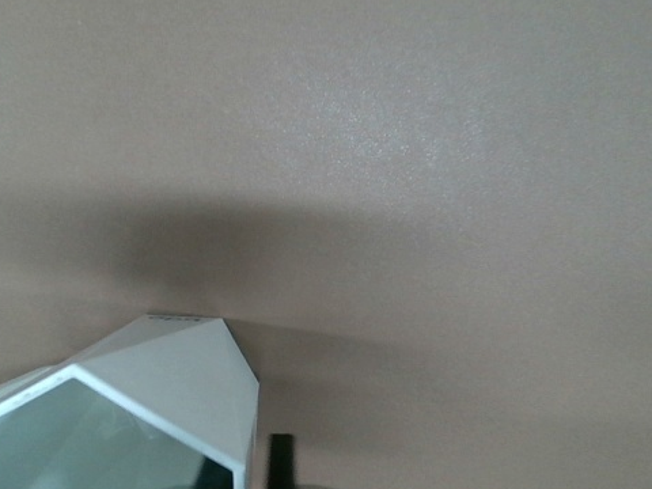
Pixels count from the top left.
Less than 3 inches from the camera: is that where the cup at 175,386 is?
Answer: no
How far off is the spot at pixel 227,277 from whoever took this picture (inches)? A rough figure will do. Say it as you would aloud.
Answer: eight inches
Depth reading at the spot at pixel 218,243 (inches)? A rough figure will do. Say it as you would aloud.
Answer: eight inches
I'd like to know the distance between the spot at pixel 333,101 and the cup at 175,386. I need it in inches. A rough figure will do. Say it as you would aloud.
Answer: four inches
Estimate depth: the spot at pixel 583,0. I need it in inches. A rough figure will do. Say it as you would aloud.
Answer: seven inches
